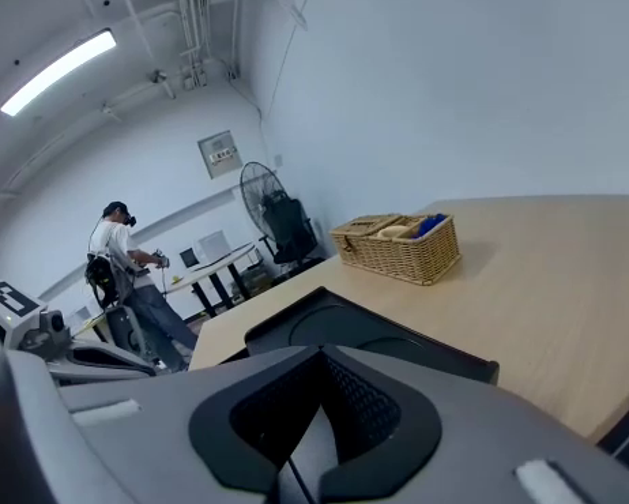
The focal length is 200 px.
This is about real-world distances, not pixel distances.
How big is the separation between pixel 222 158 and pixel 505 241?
2892 millimetres

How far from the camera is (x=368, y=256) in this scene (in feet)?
1.479

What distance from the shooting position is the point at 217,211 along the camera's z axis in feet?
8.197

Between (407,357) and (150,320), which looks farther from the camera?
(150,320)

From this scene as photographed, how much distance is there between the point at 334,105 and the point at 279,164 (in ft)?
5.067

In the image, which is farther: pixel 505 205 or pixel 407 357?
pixel 505 205

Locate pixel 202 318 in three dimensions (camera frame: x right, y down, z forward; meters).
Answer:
(-1.478, 0.868, 2.476)

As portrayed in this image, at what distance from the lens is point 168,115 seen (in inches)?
81.45

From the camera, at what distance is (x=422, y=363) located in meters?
0.134

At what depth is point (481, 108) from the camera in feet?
1.428

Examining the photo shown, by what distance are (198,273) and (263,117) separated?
6.644 ft

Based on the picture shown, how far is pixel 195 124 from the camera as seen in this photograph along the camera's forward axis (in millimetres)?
2221

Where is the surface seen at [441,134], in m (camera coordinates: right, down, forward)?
(0.460, -0.430, 0.609)

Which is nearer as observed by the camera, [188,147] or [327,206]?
[327,206]

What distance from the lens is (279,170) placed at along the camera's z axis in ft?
8.492

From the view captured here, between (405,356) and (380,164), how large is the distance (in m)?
1.034

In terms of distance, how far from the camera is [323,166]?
1544 millimetres

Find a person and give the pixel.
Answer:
(119, 251)
